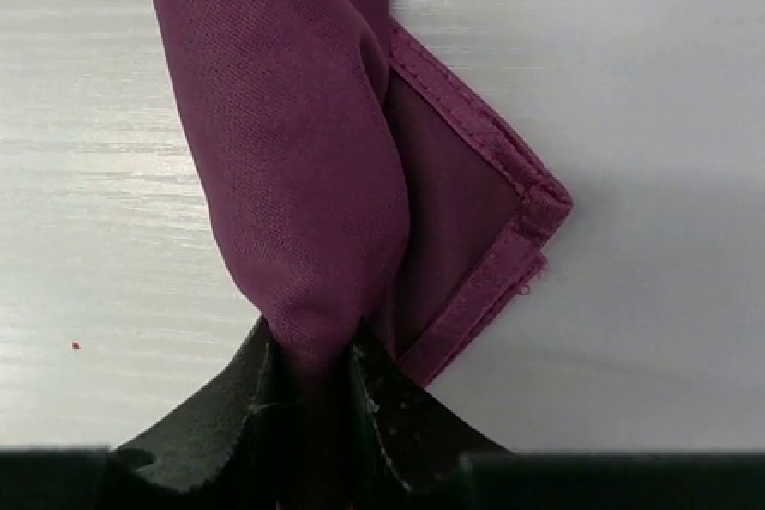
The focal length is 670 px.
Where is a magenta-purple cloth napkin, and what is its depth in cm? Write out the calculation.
Location: (376, 196)
Opposite edges: (217, 244), (552, 176)
Apparent span = sqrt((552 - 217)^2 + (244 - 176)^2) = 342 px
Actual span ≈ 6.7 cm
Depth = focal length * actual span / apparent span = 670 * 6.7 / 342 = 13.1 cm
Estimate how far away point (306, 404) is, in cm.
12.0
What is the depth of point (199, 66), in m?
0.116
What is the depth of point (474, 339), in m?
0.146
